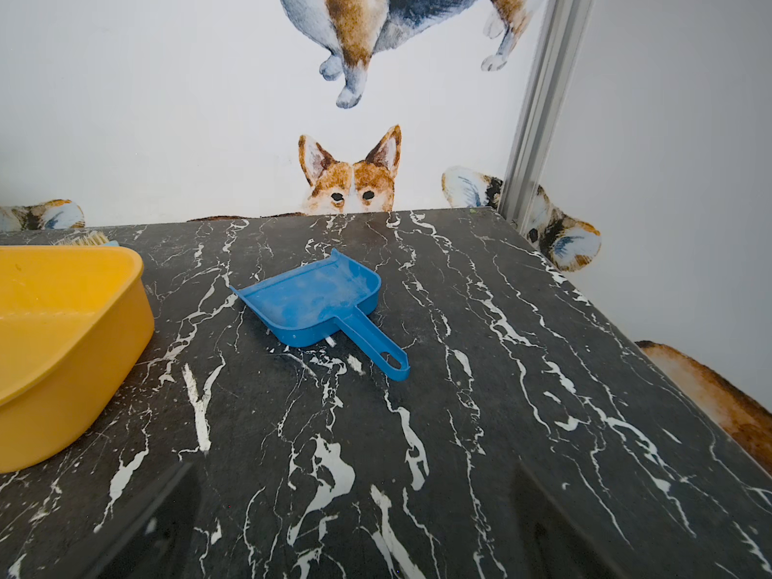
| gripper tip distance to the blue dustpan (cm) | 22.8 |
